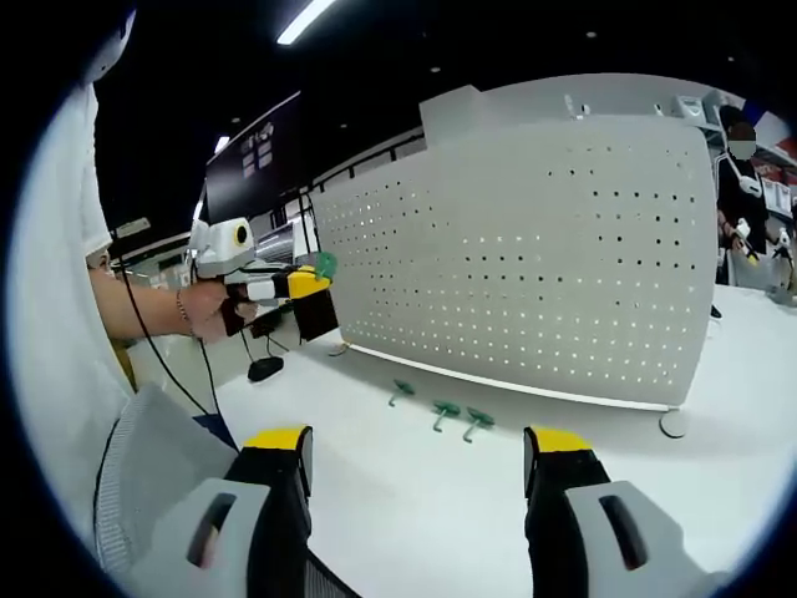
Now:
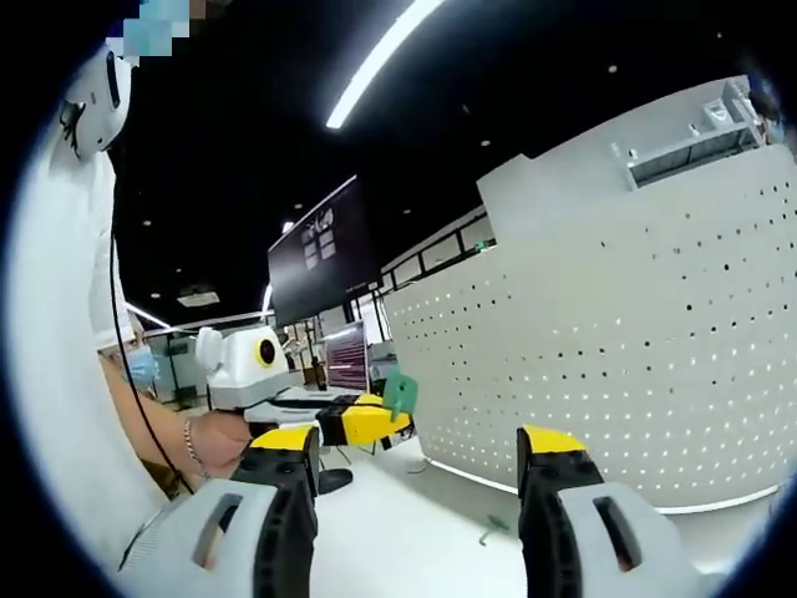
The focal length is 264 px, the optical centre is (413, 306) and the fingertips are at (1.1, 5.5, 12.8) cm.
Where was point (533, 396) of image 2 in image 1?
[451, 291]
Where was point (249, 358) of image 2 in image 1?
[230, 239]
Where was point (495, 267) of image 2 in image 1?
[424, 171]
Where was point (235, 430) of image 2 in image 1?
[216, 291]
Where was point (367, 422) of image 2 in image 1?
[303, 282]
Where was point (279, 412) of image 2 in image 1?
[247, 277]
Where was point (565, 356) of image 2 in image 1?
[486, 260]
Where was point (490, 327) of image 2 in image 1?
[415, 226]
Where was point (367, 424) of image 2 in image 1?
[303, 282]
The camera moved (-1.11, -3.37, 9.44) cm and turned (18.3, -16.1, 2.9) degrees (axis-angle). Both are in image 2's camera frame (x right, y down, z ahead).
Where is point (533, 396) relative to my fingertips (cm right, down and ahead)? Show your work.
Same point in image 1: (451, 291)
Lens distortion: too large to triangulate
Depth ≈ 29.3 cm
Right of the camera ≈ 15.1 cm
Down from the camera ≈ 11.4 cm
Offset = (right, down, depth) - fingertips = (15.1, 11.4, 29.3) - (1.1, 5.5, 12.8) = (14.0, 5.9, 16.5) cm
Between the fingers? no
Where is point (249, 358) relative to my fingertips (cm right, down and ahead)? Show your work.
Same point in image 1: (230, 239)
Lens distortion: too large to triangulate
Depth ≈ 18.6 cm
Right of the camera ≈ -13.6 cm
Down from the camera ≈ 4.3 cm
Offset = (right, down, depth) - fingertips = (-13.6, 4.3, 18.6) - (1.1, 5.5, 12.8) = (-14.7, -1.2, 5.8) cm
Between the fingers? no
